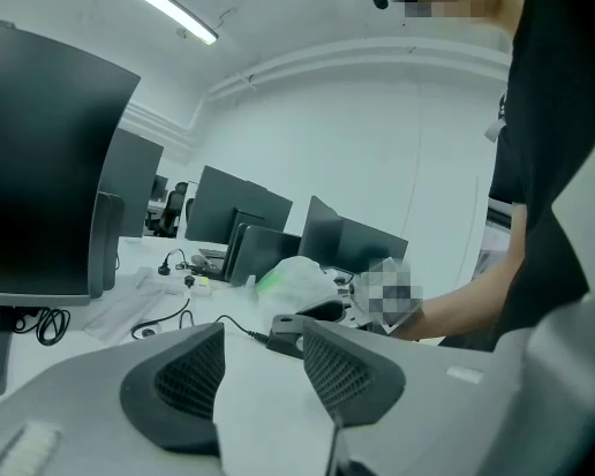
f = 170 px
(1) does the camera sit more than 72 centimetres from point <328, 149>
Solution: Yes
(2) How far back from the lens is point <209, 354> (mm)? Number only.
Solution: 82
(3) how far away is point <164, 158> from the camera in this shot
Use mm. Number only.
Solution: 2357
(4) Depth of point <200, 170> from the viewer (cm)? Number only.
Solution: 266.5
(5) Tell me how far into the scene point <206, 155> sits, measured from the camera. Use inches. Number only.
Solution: 104.4
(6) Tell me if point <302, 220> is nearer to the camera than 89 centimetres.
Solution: No
